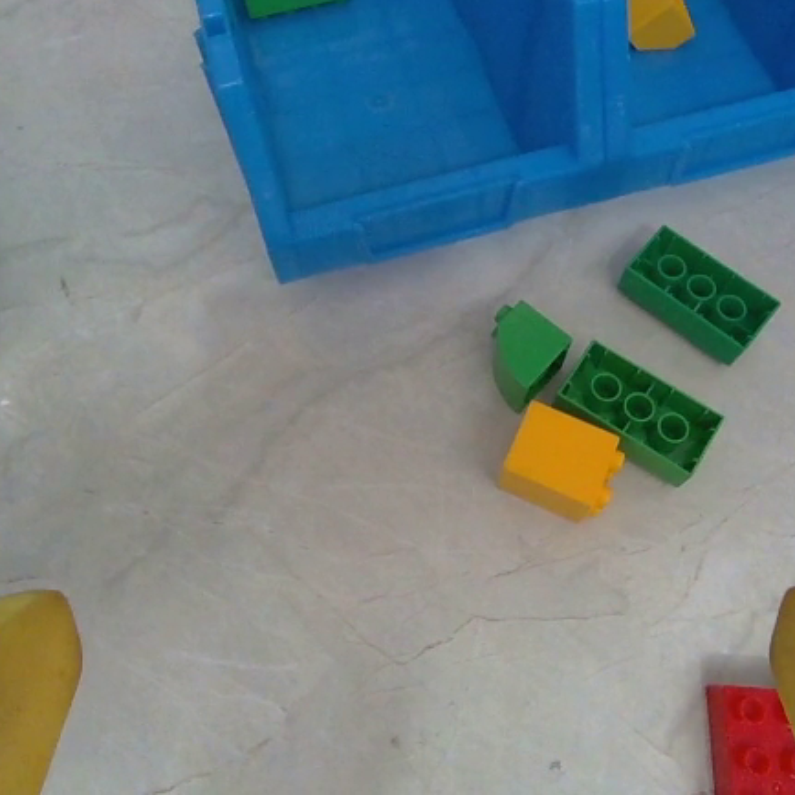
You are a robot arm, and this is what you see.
Input: If someone crossed the yellow brick at x=563, y=460 over to the gripper's opposite side, would it move left or right as seen by the camera?
Output: left
Input: After mirroring the image top-to-bottom, on which side of the gripper, left or right, would the green brick at x=673, y=281 sit?
Output: right
Input: If this photo were flipped upside down, would the yellow brick at x=563, y=460 appear below the green brick at x=673, y=281?
Output: no
